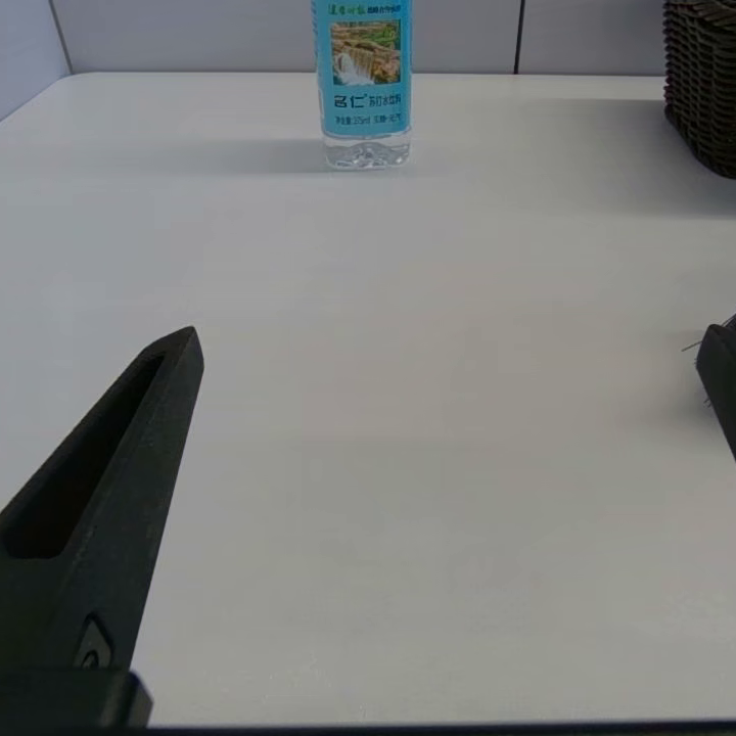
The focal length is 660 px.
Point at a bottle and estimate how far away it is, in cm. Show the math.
Pixel: (356, 129)
Opposite edges: (319, 84), (410, 84)
Size in the image = 410 - 319 = 91 px
Physical size ~ 5.5 cm
Distance = focal length * physical size / size in the image = 660 * 5.5 / 91 = 39.9 cm
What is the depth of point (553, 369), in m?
0.280
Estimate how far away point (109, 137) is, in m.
0.479
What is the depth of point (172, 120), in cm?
50.6
